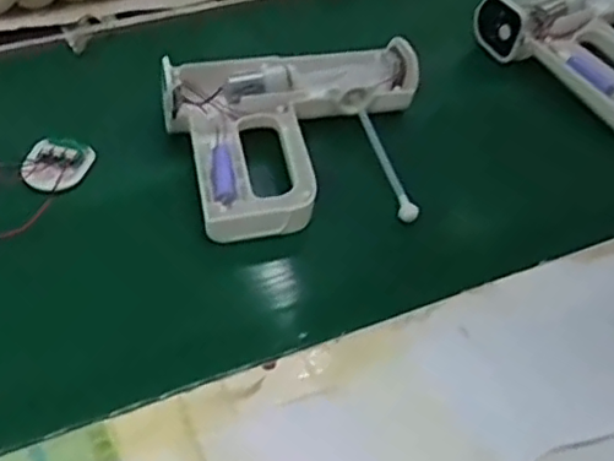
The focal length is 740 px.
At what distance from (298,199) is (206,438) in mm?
198

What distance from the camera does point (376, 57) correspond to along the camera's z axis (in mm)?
677

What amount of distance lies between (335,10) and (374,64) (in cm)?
17.5

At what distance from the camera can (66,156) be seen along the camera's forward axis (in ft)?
1.859

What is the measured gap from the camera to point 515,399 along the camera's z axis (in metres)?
0.450

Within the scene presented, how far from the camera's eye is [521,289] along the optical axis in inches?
19.94

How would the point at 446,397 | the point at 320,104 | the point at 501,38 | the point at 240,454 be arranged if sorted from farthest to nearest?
1. the point at 501,38
2. the point at 320,104
3. the point at 446,397
4. the point at 240,454

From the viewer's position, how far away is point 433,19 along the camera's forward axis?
816mm

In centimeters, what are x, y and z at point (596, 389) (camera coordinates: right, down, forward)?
(16.9, 9.6, 45.9)

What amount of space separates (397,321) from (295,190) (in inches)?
4.98

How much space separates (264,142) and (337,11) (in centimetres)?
28.3

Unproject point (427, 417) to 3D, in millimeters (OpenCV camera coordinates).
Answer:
(67, 108, 431)

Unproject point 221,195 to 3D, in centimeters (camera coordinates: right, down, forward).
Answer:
(-6.4, -2.5, 53.8)

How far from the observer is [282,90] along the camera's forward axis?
62.2 centimetres

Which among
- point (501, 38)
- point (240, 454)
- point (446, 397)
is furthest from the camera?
point (501, 38)

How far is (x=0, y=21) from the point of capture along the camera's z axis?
684mm

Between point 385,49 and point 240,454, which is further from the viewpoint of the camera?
point 385,49

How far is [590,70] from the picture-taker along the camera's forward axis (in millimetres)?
702

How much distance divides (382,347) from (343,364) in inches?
1.09

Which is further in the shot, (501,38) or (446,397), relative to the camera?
(501,38)

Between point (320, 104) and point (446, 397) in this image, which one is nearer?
point (446, 397)

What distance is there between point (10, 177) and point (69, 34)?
0.196 meters

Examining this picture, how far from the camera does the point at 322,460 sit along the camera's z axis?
1.332 feet
